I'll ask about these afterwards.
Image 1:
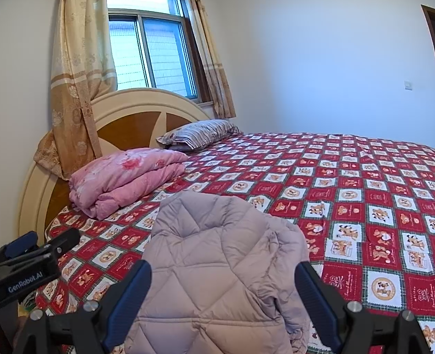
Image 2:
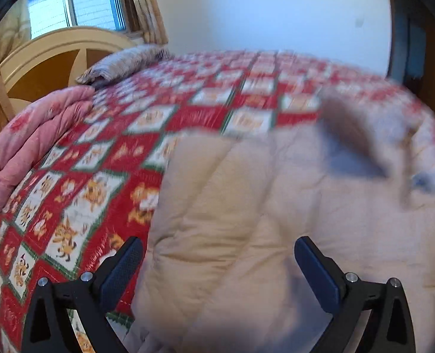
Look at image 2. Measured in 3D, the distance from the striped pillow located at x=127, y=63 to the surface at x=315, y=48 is 172 cm.
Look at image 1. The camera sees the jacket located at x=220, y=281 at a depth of 24 cm.
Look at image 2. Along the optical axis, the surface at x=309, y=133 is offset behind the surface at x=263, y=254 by 10 cm.
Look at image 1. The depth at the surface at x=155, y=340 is 20 cm.
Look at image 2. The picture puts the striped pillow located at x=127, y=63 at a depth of 80 cm.
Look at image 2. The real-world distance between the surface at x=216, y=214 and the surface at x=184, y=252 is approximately 3 cm.
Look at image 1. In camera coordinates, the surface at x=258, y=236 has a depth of 31 cm.
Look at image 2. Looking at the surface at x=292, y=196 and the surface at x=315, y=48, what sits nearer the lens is the surface at x=292, y=196.
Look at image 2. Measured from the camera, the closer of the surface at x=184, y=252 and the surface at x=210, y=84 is the surface at x=184, y=252.
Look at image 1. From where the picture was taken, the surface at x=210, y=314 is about 20 cm away.
